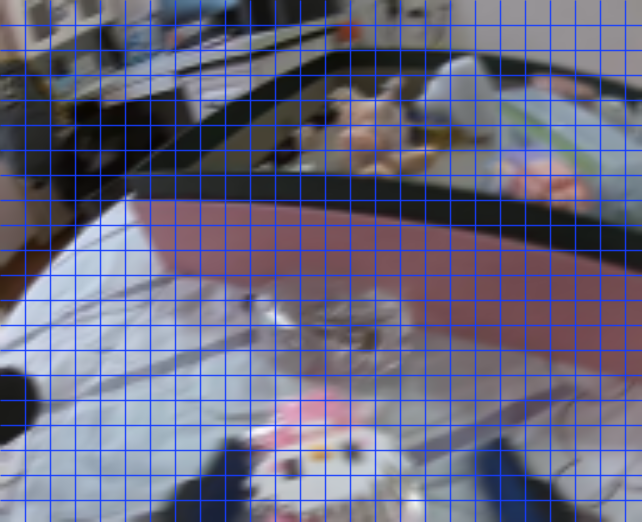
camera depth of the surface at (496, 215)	0.101 m
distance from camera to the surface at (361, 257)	0.131 m
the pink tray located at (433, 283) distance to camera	0.124 m
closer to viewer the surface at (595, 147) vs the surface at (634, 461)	the surface at (634, 461)
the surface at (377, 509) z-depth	0.077 m
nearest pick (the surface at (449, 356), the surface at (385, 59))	the surface at (449, 356)
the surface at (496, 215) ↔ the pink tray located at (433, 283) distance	0.033 m
